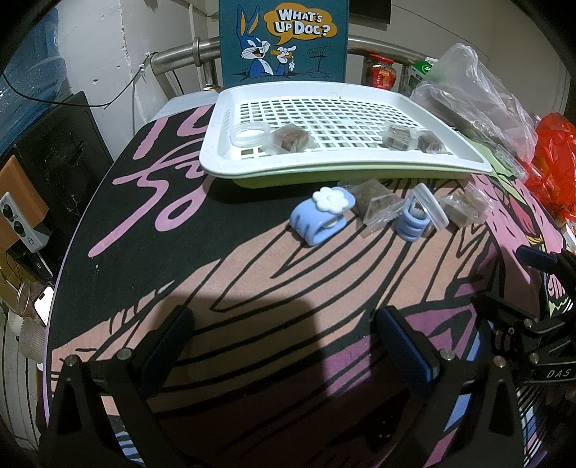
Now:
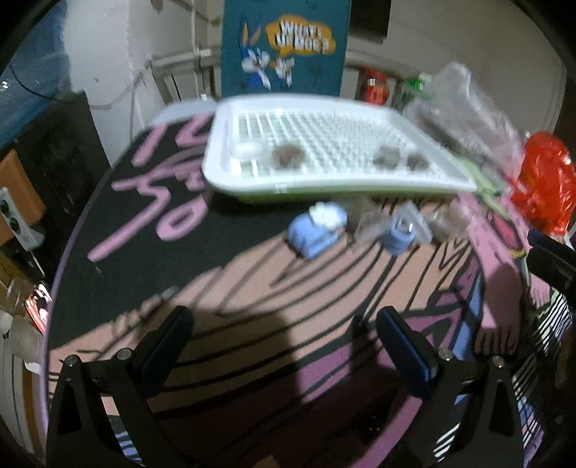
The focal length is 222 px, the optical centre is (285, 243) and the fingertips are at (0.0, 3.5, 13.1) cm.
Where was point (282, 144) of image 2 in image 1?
[285, 129]
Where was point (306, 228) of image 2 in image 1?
[311, 213]
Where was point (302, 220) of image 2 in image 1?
[306, 205]
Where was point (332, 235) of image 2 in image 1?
[339, 221]
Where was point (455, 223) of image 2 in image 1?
[472, 206]
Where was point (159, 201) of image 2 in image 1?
[159, 194]
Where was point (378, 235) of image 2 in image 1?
[390, 220]
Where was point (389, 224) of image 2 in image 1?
[401, 208]
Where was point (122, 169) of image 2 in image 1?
[121, 162]
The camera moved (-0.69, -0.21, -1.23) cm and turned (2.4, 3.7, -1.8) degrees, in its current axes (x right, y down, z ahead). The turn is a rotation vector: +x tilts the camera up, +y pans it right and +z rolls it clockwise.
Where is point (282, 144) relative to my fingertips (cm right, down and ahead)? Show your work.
Same point in image 1: (285, 129)
Lens distortion: small
With the camera's turn undone = (285, 129) rotated by (-2.4, -3.7, 1.8) degrees = (274, 140)
Disparity in x = 274 - 282 = -8 px, too small to triangulate
Estimated depth ≈ 19.8 cm
Right of the camera ≈ -0.3 cm
Down from the camera ≈ -9.4 cm
From the fingertips = (right, down, depth) - fingertips = (-0.3, -9.4, 19.8) - (0.0, 3.5, 13.1) = (-0.3, -12.9, 6.7) cm
Is that point where the fingertips would close? no
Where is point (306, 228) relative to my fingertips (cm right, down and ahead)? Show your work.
Same point in image 1: (311, 213)
Lens distortion: small
With the camera's turn undone = (311, 213) rotated by (-2.4, -3.7, 1.8) degrees = (297, 223)
Disparity in x = 297 - 306 = -9 px, too small to triangulate
Estimated depth ≈ 14.4 cm
Right of the camera = (x - centre x) × depth / focal length = (306 - 285) × 14.4 / 222 = 1.4 cm
Down from the camera = (y - centre y) × depth / focal length = (228 - 243) × 14.4 / 222 = -1.0 cm
From the fingertips = (right, down, depth) - fingertips = (1.4, -1.0, 14.4) - (0.0, 3.5, 13.1) = (1.4, -4.5, 1.3) cm
Is that point where the fingertips would close? no
